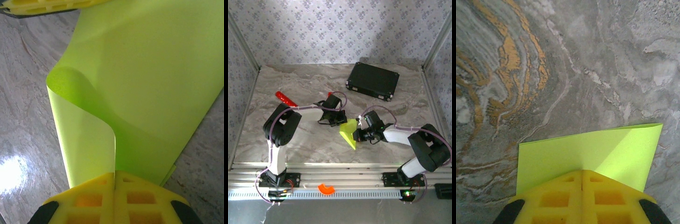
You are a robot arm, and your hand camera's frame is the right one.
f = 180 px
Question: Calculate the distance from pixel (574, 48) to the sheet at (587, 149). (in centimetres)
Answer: roughly 4.7 cm

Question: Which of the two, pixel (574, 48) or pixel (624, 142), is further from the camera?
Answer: pixel (624, 142)

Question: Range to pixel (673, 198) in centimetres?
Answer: roughly 18.6 cm

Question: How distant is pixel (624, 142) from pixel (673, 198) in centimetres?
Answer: roughly 13.7 cm

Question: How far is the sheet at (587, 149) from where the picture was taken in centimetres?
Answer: roughly 8.9 cm

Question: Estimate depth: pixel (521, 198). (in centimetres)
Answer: roughly 6.6 cm

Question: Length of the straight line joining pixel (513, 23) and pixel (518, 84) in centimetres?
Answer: roughly 1.9 cm

